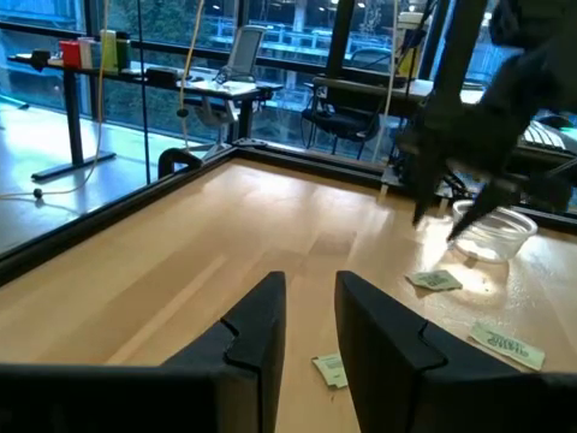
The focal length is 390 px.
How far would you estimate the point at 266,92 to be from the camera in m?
2.22

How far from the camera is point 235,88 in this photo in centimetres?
208.4

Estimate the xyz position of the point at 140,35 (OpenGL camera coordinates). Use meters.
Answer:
(-0.940, 1.145, -2.404)

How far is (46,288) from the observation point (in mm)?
346

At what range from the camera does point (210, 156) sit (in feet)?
2.34

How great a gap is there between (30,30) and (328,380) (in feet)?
13.43

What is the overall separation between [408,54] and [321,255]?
3.679 feet

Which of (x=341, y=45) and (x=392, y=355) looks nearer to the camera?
(x=392, y=355)

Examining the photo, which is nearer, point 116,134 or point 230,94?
point 230,94

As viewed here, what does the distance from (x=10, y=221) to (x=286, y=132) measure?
195.4cm

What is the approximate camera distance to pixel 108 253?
41.3 centimetres

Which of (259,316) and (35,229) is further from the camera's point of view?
(35,229)

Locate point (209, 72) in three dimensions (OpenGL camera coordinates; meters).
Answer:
(-0.542, 0.984, -2.642)

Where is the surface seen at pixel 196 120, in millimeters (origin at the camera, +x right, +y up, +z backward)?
(-736, 761, -3066)

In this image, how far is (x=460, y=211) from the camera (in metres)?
0.59

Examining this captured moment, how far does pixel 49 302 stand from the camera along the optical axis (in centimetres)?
33.1

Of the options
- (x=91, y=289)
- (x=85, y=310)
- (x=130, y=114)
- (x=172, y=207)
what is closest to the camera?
(x=85, y=310)

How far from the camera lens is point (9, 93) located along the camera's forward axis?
3559 mm

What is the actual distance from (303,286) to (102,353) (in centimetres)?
20.4

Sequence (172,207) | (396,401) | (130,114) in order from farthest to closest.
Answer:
(130,114), (172,207), (396,401)

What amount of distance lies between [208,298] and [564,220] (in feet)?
2.06

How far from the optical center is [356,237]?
1.770 feet

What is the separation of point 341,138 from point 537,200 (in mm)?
1932
